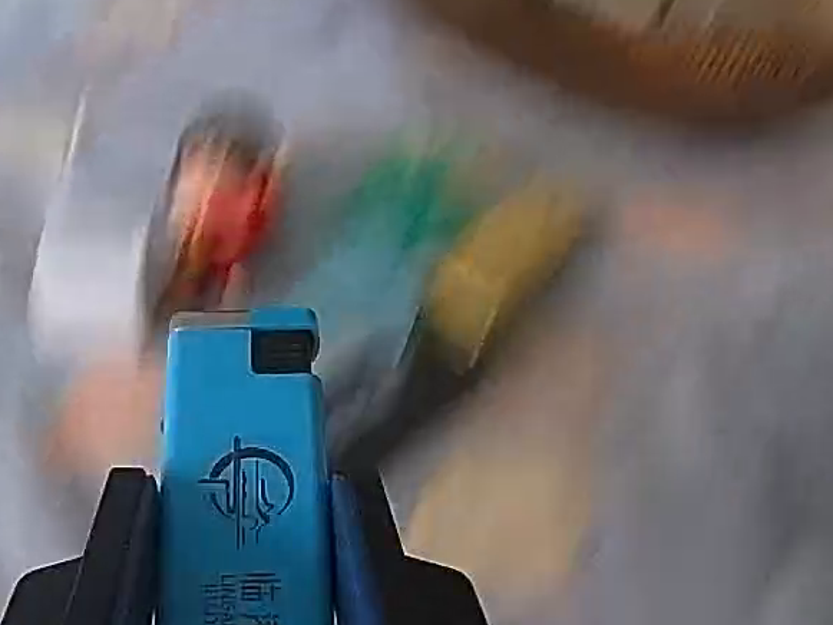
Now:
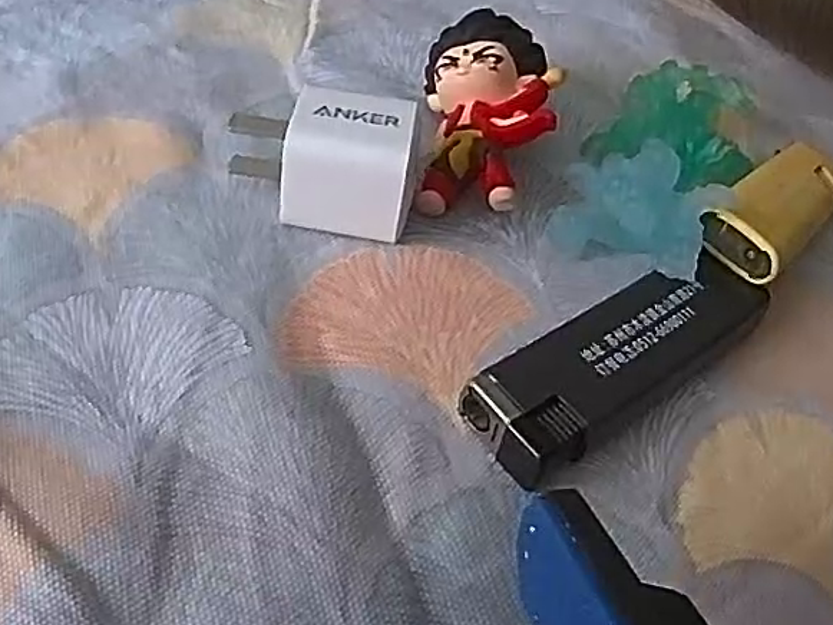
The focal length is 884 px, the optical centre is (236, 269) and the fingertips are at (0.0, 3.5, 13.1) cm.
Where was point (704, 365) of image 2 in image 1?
[429, 413]
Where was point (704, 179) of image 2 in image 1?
[434, 236]
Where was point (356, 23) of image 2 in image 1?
[119, 120]
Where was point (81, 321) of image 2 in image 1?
out of view
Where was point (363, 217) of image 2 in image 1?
[112, 324]
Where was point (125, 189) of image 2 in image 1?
out of view
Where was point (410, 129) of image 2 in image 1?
[152, 228]
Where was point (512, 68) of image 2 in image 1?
[249, 150]
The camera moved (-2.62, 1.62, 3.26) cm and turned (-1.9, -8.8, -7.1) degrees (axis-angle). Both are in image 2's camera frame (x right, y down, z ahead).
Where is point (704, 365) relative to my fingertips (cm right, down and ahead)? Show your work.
Same point in image 1: (429, 413)
Lens distortion: too large to triangulate
Depth ≈ 16.9 cm
Right of the camera ≈ 10.0 cm
Down from the camera ≈ 2.0 cm
From the fingertips = (right, down, depth) − fingertips = (10.0, 2.0, 16.9) − (0.0, 3.5, 13.1) = (10.0, -1.5, 3.8) cm
If I closed now, would that point be between the fingertips? no
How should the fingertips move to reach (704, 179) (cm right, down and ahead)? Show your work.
Same point in image 1: (434, 236)
Lens distortion: too large to triangulate
Depth ≈ 20.6 cm
Right of the camera ≈ 12.2 cm
Down from the camera ≈ -2.3 cm
From the fingertips = (right, down, depth) − fingertips = (12.2, -2.3, 20.6) − (0.0, 3.5, 13.1) = (12.2, -5.8, 7.5) cm
If I closed now, would that point be between the fingertips? no
